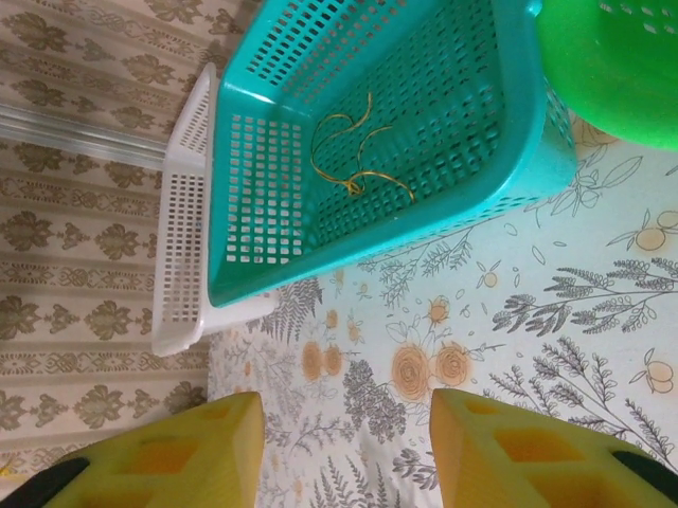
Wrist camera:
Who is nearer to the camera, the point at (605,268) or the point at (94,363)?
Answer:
The point at (605,268)
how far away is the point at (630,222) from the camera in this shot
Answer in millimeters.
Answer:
199 mm
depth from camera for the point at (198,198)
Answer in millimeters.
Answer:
695 mm
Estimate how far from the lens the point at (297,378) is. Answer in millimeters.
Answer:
452 mm
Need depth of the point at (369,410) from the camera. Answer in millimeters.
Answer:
345 mm
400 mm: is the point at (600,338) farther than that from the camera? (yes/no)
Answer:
No
